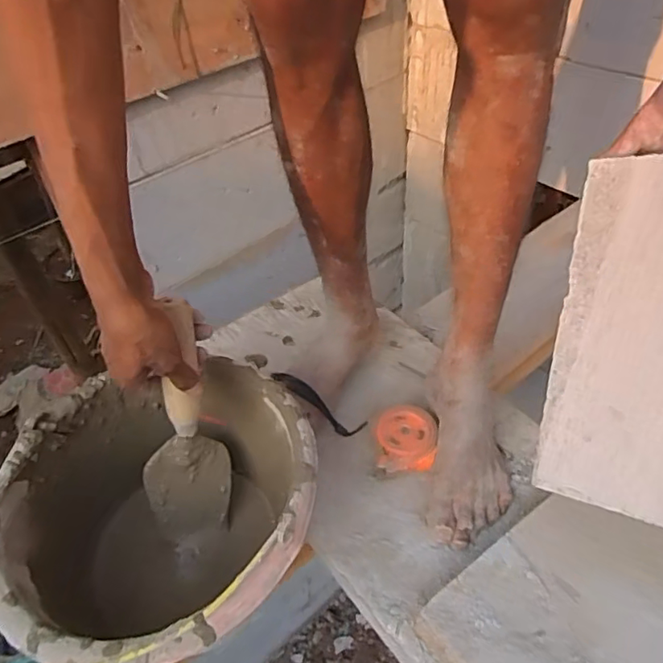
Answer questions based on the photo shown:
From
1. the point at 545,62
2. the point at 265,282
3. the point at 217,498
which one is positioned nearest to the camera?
the point at 545,62

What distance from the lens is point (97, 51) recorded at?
34.2 centimetres

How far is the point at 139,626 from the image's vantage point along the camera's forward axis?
576 mm

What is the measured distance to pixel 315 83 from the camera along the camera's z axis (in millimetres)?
464

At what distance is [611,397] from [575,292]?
0.213 ft

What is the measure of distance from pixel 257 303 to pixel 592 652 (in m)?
0.74

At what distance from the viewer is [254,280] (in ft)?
3.36

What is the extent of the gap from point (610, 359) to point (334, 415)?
41.4cm

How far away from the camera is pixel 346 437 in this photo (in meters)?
0.68

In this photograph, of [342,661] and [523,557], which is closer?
[523,557]

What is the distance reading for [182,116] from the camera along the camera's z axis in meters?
0.76

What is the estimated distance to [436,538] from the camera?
0.58 m

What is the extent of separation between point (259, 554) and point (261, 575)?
15 millimetres

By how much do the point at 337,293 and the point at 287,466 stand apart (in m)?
0.21

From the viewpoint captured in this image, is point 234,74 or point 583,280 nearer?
point 583,280

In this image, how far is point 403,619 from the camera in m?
0.54

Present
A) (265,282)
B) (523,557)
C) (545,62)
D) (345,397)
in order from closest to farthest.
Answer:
(545,62), (523,557), (345,397), (265,282)

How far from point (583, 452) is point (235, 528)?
0.42 m

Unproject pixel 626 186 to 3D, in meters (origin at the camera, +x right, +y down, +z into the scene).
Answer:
(0.172, -0.085, 0.325)

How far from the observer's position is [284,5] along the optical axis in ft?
1.28

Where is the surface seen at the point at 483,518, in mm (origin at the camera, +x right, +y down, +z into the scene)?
(160, 197, 593)

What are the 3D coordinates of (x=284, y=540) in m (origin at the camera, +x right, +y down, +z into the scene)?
(-0.038, 0.164, 0.437)

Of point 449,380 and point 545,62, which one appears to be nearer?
point 545,62
